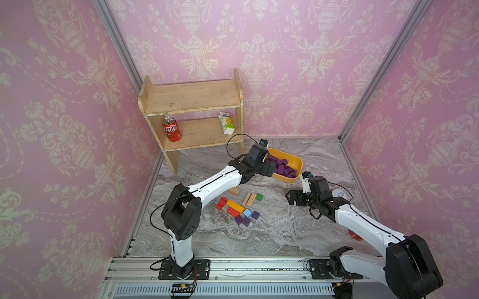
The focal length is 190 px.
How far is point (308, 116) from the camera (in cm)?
113.9
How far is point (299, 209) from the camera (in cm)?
91.9
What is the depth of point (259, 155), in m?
0.68
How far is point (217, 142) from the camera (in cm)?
91.6
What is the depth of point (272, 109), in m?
1.09
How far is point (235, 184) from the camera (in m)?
0.61
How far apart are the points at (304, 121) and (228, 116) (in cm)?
49.9
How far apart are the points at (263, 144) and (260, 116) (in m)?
0.41
